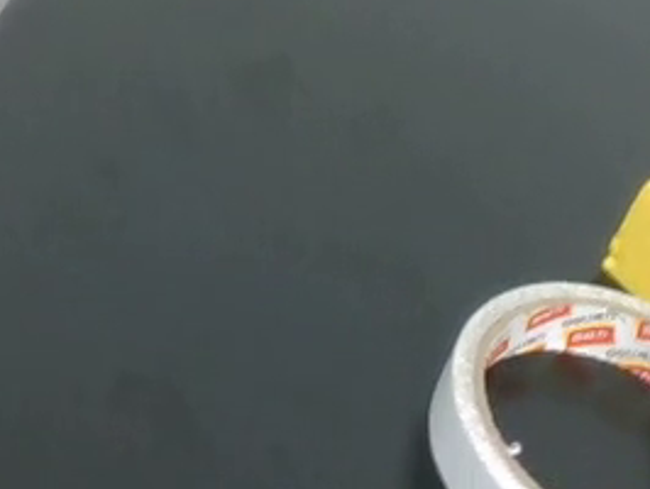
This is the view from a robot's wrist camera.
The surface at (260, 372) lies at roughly 39.2 cm from the camera.
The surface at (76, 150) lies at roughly 43.9 cm from the camera.
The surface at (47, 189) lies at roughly 42.3 cm from the camera.
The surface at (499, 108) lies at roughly 51.9 cm from the camera.
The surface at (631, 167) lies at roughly 51.3 cm from the camera.
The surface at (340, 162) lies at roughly 47.1 cm from the camera.
